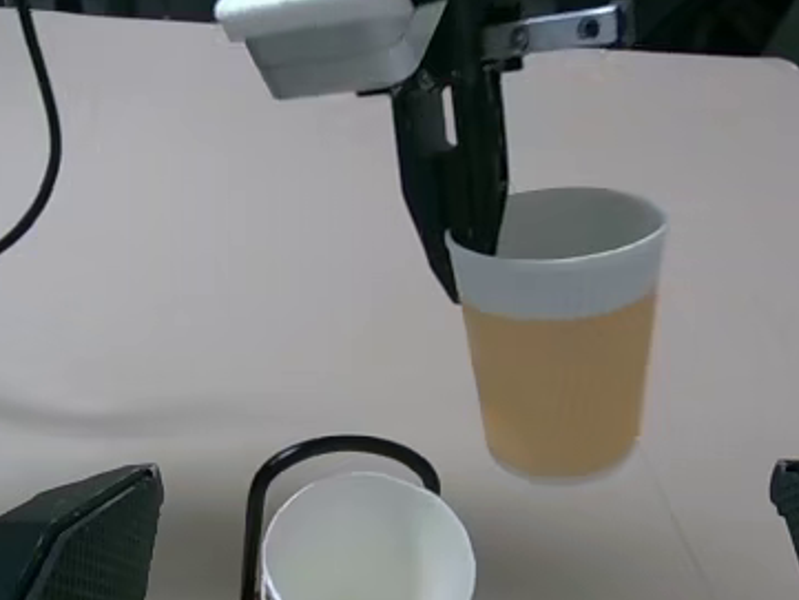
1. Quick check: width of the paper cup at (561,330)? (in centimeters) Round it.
6 cm.
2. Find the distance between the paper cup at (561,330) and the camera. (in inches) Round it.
11 in.
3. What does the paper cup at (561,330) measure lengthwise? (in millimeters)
102 mm.
